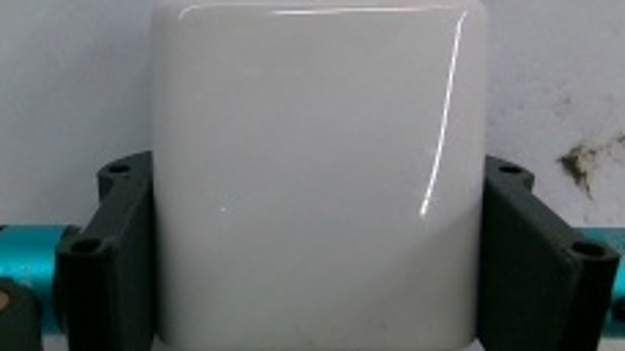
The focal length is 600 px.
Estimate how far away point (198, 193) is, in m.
0.08
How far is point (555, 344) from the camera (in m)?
0.07
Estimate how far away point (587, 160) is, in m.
0.11
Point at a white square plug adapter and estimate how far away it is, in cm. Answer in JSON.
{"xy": [322, 89], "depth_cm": 7.6}
